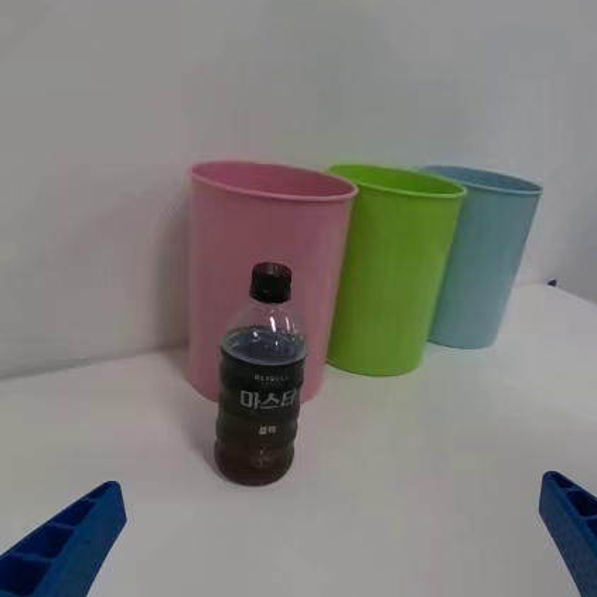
Lengthwise, the bottle comes in at around 18.7 centimetres.
A grasp on the bottle requires a jaw opening of about 6.6 centimetres.
The bottle sits 41.8 centimetres from the camera.
